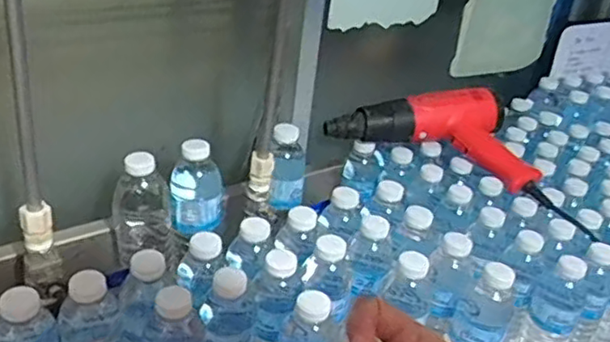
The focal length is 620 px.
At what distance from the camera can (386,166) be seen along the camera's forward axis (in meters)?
0.936

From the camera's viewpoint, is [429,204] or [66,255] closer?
[66,255]

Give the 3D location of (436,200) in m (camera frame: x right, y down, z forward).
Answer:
(0.195, 0.043, 0.925)

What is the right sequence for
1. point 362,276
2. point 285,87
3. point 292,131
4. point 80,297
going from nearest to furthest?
point 80,297 → point 362,276 → point 292,131 → point 285,87

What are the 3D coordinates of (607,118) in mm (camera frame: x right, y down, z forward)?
(530, -92, 1089)

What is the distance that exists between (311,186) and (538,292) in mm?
329

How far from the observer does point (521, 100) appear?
110.8 centimetres

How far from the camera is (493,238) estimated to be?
32.89 inches

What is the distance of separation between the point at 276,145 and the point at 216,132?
5.90 inches

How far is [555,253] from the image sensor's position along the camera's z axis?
0.795 meters

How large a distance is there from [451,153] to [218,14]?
425mm

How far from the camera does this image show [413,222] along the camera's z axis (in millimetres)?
702

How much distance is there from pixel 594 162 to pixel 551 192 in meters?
0.146

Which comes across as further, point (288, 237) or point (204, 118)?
point (204, 118)

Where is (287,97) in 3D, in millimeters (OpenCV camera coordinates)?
(-24, -102, 866)

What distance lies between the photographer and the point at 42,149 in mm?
768

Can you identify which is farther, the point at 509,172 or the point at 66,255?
the point at 509,172

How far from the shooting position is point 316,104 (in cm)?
87.7

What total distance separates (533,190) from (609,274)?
0.452 ft

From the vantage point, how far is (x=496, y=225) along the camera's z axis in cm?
79.4

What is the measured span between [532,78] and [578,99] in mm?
88

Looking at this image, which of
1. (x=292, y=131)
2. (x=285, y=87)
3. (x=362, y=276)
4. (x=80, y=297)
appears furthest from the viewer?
(x=285, y=87)

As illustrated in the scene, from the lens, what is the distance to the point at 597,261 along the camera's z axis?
75.0 cm
